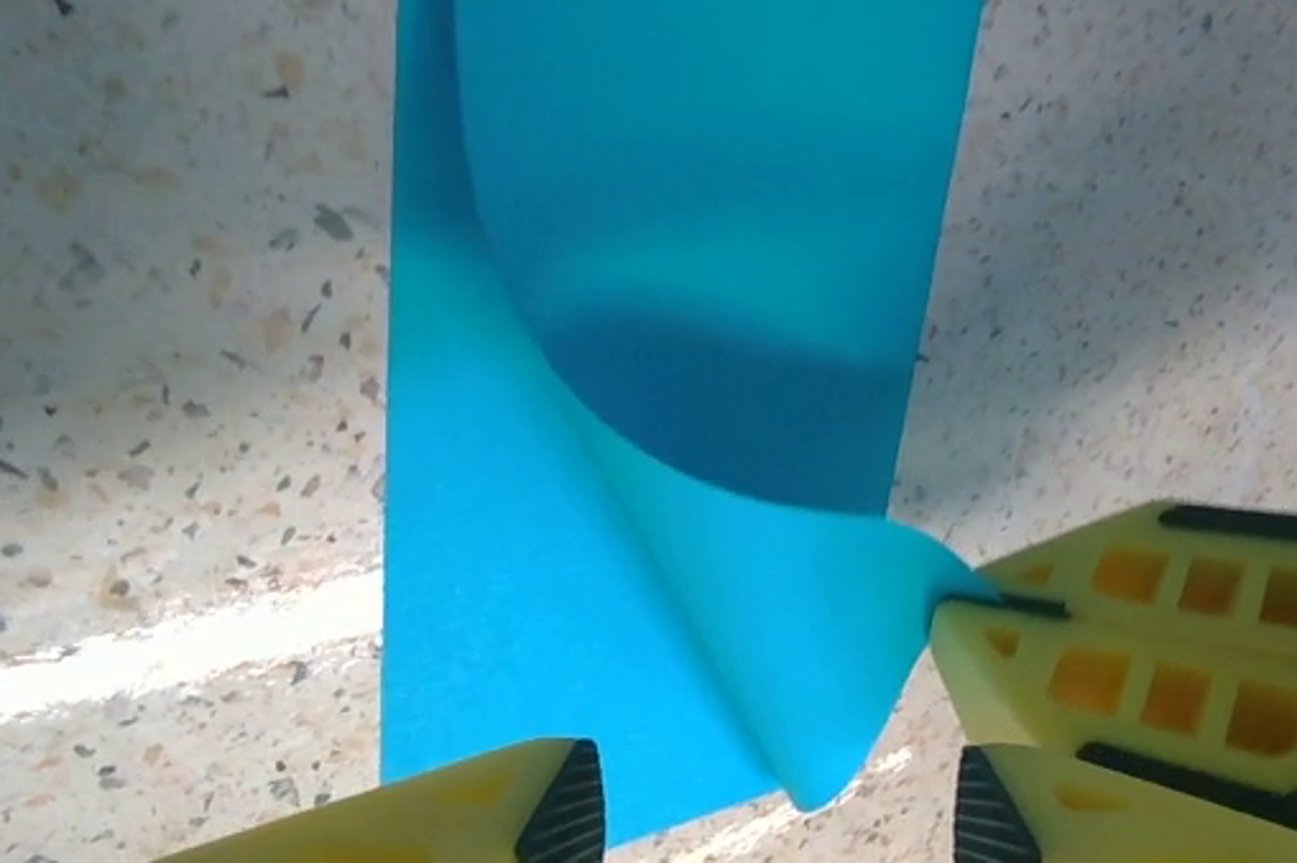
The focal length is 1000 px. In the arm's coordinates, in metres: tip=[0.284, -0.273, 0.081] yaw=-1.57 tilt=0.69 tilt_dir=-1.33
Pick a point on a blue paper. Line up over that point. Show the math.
Blue paper: pixel (690, 29)
Spot straight below the gripper: (482, 535)
Offset right in the image ≈ 0.038 m
Offset up in the image ≈ 0.071 m
Image right, in the arm's axes = (cos(yaw), sin(yaw)) = (cos(-1.57), sin(-1.57)) = (0.001, -1.000)
Image up, in the arm's axes = (-sin(yaw), cos(yaw)) = (1.000, 0.001)
Move = offset right × image right + offset up × image up = 0.038 × (0.001, -1.000) + 0.071 × (1.000, 0.001) = (0.071, -0.038) m
Target = tip + move = (0.284, -0.273) + (0.071, -0.038) = (0.355, -0.311) m
Distance to move = √(0.071² + (-0.038)²) = 0.081 m
Already lined up (within 0.02 m)? 0.081 ≥ 0.02, so no
